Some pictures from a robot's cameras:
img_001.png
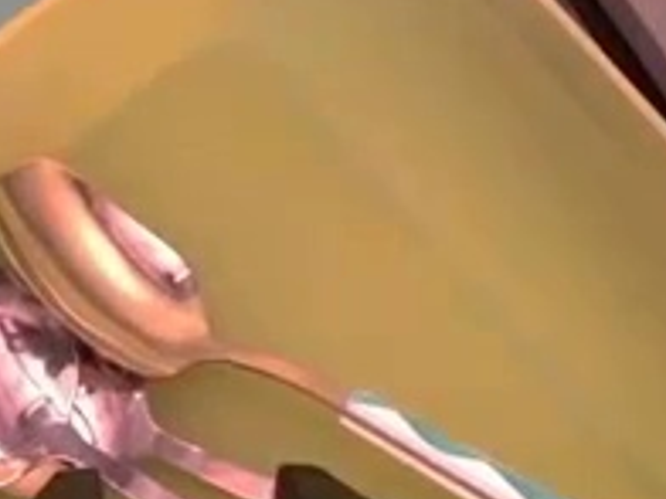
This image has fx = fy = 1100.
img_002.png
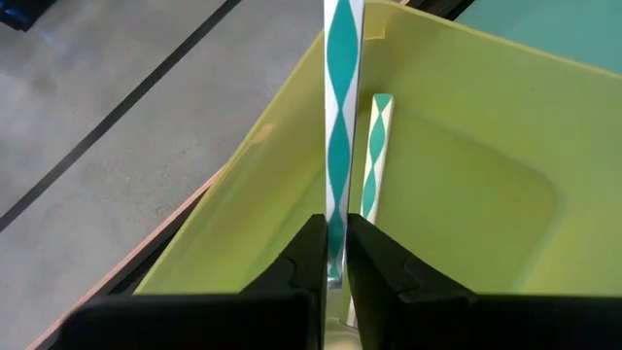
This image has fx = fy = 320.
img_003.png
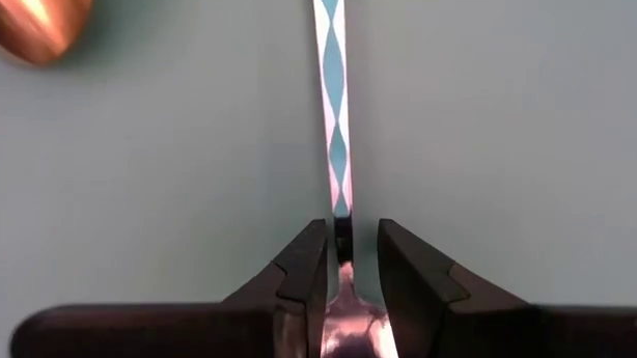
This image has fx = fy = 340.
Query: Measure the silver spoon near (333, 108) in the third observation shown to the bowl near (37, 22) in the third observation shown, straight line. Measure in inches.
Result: 3.6
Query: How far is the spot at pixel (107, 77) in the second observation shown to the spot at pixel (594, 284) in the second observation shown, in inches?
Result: 75.8
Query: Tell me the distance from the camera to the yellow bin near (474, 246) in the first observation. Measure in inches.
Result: 9.7
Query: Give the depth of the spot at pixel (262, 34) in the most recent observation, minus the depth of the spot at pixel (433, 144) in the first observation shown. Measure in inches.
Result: -5.0
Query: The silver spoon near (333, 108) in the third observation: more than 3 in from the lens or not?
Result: yes
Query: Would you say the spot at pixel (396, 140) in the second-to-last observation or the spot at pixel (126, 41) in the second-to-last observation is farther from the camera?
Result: spot at pixel (126, 41) in the second-to-last observation
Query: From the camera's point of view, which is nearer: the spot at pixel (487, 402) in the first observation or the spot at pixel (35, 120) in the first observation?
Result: spot at pixel (35, 120) in the first observation
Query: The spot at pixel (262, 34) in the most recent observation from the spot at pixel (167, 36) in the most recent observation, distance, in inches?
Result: 1.3
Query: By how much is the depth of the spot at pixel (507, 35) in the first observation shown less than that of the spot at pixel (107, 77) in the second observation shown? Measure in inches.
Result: 54.0
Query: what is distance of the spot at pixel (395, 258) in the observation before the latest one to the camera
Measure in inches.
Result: 2.8
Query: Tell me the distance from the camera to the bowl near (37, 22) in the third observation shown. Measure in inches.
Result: 3.9
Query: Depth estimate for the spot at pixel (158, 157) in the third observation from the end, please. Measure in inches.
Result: 9.0
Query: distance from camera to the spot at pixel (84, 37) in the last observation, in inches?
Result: 4.5
